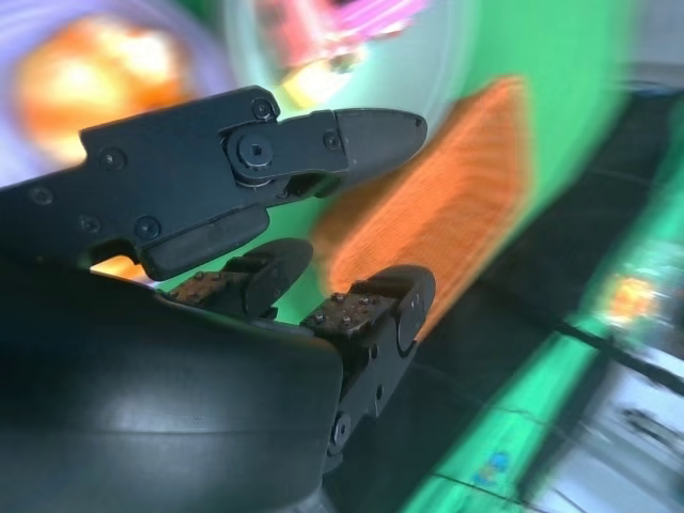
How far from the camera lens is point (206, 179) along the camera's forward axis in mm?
96

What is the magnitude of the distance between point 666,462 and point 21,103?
1790mm

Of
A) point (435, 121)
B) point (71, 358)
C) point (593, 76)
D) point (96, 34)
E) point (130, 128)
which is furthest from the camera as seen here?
point (593, 76)

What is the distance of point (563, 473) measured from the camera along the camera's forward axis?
1.656 meters

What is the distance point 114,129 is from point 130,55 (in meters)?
0.191

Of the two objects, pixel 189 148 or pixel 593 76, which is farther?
pixel 593 76

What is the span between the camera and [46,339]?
0.206 ft

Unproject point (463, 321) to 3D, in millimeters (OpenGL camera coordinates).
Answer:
(268, -152, -961)

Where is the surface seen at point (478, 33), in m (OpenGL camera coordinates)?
(0.153, 0.259, -0.481)

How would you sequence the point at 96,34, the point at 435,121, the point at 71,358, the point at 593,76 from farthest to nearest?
the point at 593,76
the point at 435,121
the point at 96,34
the point at 71,358

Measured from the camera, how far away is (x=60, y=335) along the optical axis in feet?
0.210

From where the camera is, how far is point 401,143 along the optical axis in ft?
0.428

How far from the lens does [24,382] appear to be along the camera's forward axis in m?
0.060

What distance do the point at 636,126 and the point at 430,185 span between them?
2.881 feet

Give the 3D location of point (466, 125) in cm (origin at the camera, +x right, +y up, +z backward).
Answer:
(11.0, 12.0, -38.3)

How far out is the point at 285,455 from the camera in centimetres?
8.9

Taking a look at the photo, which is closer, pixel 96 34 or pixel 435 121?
pixel 96 34

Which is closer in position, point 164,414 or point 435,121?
point 164,414

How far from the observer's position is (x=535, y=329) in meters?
0.892

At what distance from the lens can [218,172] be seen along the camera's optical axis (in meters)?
0.097

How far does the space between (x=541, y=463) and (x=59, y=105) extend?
1.299 meters

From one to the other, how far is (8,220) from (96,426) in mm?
41

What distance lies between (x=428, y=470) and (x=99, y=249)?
88.7cm
